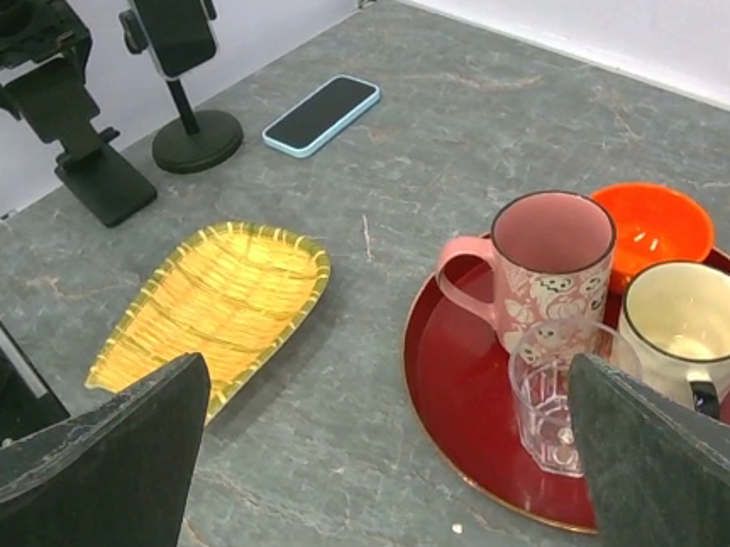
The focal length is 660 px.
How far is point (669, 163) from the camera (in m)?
0.69
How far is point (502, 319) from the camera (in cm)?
51.5
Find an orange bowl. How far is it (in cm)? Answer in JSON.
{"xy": [663, 226], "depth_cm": 56.5}
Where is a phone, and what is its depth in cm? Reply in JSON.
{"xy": [342, 99], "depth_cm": 82.7}
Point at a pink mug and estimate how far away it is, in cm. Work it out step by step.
Location: (551, 246)
Endpoints: (446, 297), (615, 240)
Size in the image = sqrt((615 - 446)**2 + (297 - 240)**2) = 178 px
Actual size ~ 13.2 cm
Distance = focal length * actual size / size in the image = 660 * 13.2 / 178 = 48.9 cm
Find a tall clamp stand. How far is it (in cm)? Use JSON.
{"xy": [204, 139], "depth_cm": 80.2}
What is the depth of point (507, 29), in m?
0.92
